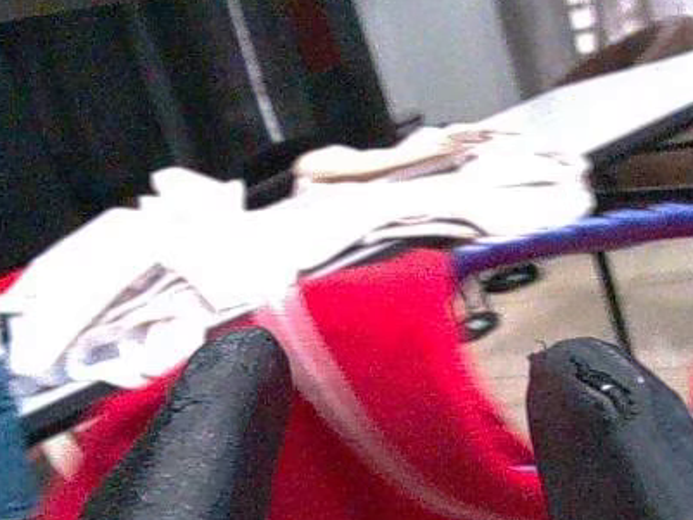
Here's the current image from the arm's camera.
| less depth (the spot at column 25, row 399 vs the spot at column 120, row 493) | The spot at column 120, row 493. |
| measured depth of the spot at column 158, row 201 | 74cm. |
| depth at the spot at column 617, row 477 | 7cm. |
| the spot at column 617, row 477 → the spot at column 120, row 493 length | 5cm. |
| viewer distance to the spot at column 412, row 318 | 11cm. |
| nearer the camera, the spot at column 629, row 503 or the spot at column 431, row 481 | The spot at column 629, row 503. |
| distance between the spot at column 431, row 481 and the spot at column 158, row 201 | 67cm. |
